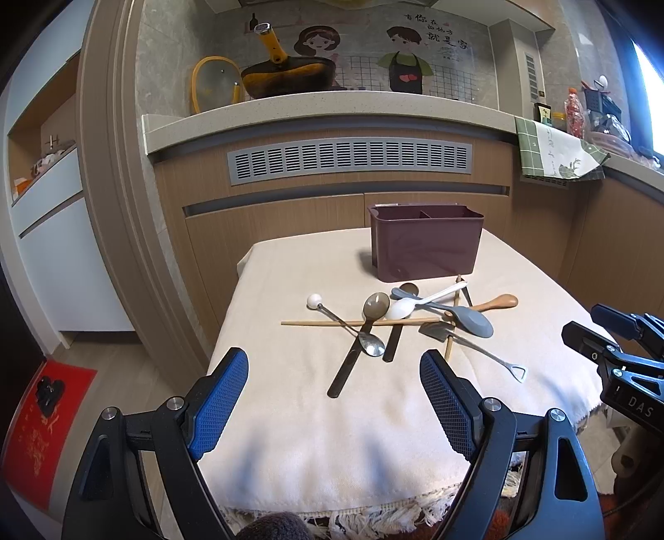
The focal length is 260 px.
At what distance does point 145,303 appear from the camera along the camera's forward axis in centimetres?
51.1

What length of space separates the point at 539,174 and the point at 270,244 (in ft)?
2.47

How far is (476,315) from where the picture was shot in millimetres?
293

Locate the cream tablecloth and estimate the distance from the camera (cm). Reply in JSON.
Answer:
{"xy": [316, 449], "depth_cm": 18.4}

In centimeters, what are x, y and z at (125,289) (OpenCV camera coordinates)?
(-52.3, 2.2, 48.6)

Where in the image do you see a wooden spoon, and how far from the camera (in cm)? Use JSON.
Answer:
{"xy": [496, 302], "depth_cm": 32.2}

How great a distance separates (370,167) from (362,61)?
29.36 inches

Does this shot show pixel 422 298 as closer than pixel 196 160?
Yes

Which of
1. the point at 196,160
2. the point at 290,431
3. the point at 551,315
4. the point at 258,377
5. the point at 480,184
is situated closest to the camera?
the point at 290,431

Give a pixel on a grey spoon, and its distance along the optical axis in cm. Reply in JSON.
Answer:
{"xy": [465, 318], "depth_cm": 29.1}

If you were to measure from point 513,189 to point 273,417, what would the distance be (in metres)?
0.80

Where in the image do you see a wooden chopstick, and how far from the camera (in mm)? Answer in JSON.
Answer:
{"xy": [357, 322], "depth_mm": 323}

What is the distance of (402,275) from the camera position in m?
0.40

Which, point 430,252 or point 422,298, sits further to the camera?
point 430,252

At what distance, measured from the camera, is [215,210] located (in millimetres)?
558

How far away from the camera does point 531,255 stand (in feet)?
2.27

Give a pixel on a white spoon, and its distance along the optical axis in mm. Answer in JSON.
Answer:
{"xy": [419, 303], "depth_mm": 330}

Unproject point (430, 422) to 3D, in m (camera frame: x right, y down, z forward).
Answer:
(0.089, 0.130, 0.196)

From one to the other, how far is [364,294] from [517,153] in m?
0.63

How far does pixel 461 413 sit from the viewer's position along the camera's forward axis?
0.07 metres

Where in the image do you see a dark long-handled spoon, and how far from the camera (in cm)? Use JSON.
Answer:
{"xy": [356, 347], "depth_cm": 28.7}

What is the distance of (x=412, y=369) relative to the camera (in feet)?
0.83

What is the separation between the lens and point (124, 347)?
0.96m
